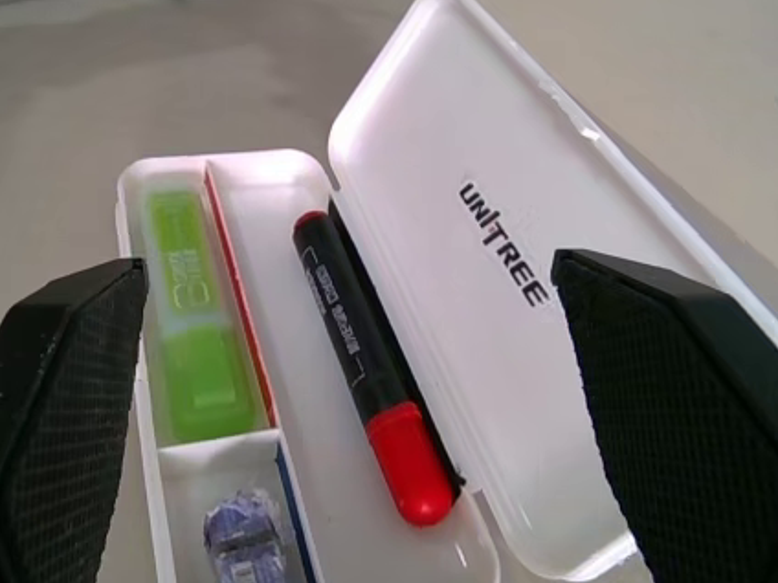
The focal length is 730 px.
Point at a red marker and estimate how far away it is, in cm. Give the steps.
Location: (360, 347)
Opposite edges: (348, 378), (393, 359)
Span in pixels = √((393 - 348)² + (378 - 359)²) = 49 px
Real span ≈ 1.6 cm
Depth = focal length · real span / span in pixels = 730 · 1.6 / 49 = 23.8 cm
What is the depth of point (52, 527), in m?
0.067
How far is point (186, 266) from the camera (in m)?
0.260
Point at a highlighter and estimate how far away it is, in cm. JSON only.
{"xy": [191, 329], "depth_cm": 24.1}
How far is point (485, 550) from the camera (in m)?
0.194
